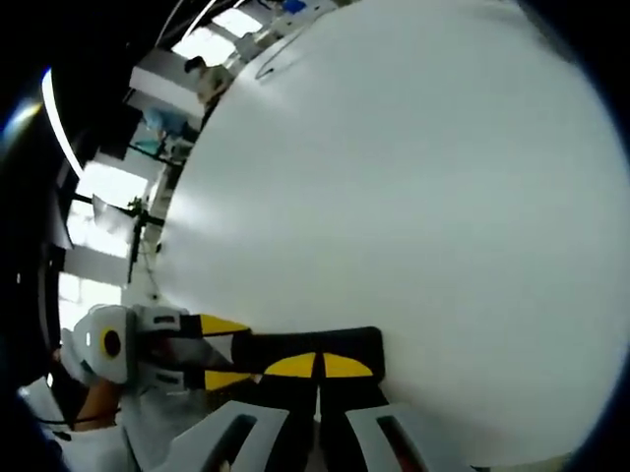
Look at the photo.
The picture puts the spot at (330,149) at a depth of 7 inches.
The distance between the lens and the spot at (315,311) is 6 inches.
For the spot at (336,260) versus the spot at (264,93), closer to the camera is the spot at (336,260).
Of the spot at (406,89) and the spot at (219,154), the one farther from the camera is the spot at (219,154).
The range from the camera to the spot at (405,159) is 5 inches.
